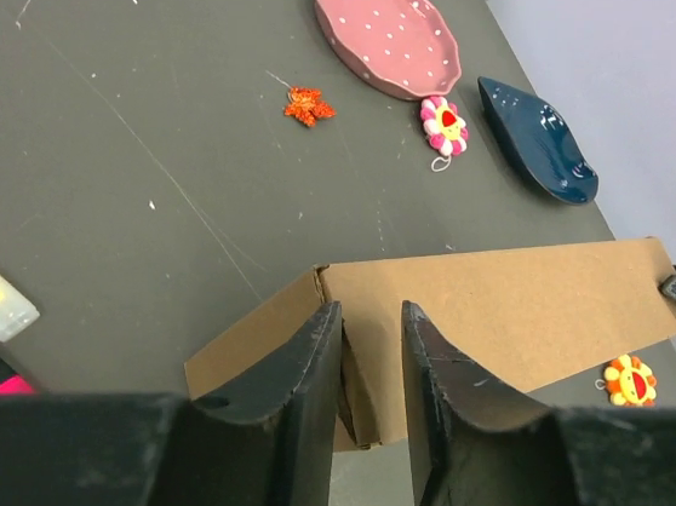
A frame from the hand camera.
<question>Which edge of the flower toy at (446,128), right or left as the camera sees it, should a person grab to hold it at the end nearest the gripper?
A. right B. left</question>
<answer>B</answer>
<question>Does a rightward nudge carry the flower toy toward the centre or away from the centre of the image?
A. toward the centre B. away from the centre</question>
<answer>B</answer>
